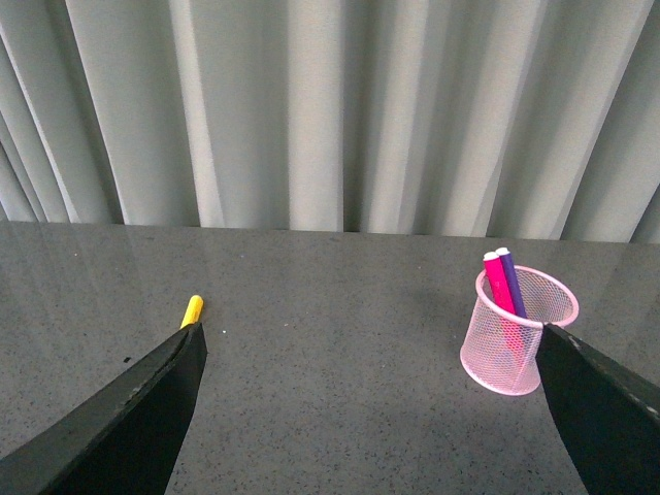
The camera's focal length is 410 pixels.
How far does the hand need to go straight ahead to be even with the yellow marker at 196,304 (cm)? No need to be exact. 31 centimeters
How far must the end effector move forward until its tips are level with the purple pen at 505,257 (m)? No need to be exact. 0.25 meters
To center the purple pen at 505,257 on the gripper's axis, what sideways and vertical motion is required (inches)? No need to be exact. 6 inches to the right and 5 inches down
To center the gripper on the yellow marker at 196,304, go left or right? left
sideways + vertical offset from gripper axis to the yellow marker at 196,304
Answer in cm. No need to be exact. 16 centimeters to the left and 22 centimeters down
